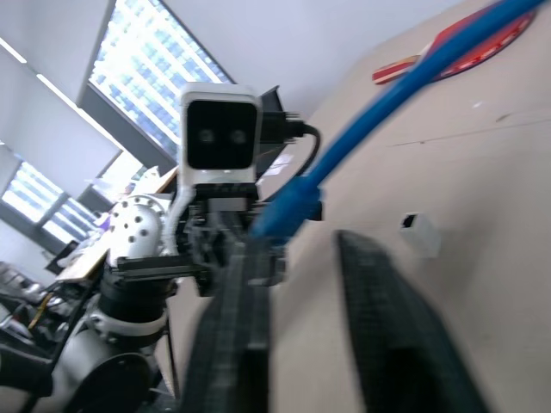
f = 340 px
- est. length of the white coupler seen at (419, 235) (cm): 4
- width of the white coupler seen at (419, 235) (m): 0.02
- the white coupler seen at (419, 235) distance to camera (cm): 25
